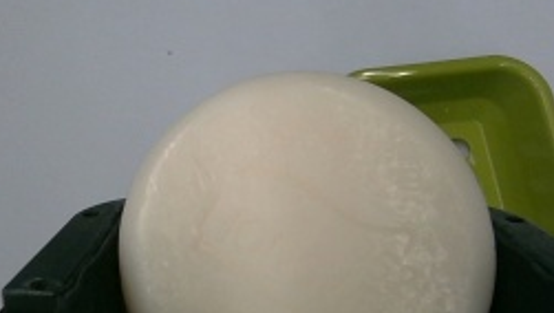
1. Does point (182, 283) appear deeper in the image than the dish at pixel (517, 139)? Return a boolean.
False
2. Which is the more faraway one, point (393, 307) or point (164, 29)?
point (164, 29)
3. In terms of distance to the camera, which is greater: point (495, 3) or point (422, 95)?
point (495, 3)
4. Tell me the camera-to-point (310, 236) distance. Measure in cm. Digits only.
6.2
